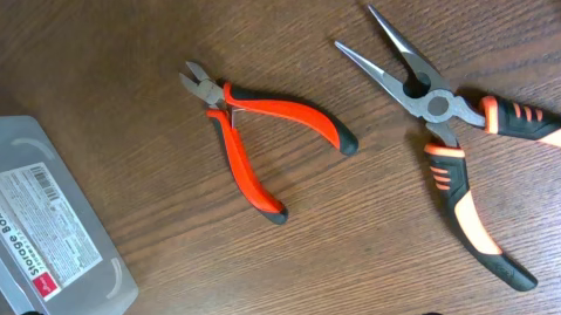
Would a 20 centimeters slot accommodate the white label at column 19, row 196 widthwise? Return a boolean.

true

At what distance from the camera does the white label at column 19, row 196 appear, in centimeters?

around 24.1 centimeters

